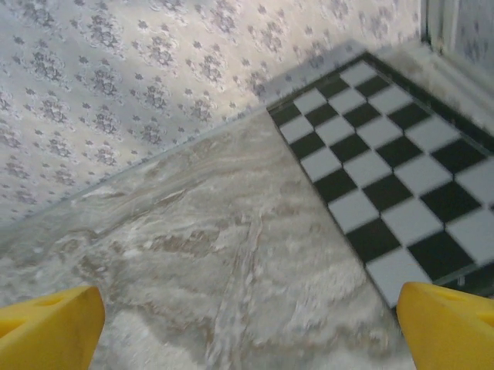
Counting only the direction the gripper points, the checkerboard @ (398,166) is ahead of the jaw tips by 0.234 m.
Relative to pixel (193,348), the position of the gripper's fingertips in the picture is higher.
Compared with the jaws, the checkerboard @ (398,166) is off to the right.
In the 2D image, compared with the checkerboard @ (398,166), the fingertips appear lower.
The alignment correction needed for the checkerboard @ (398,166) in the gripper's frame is 0.161 m right and 0.052 m down.
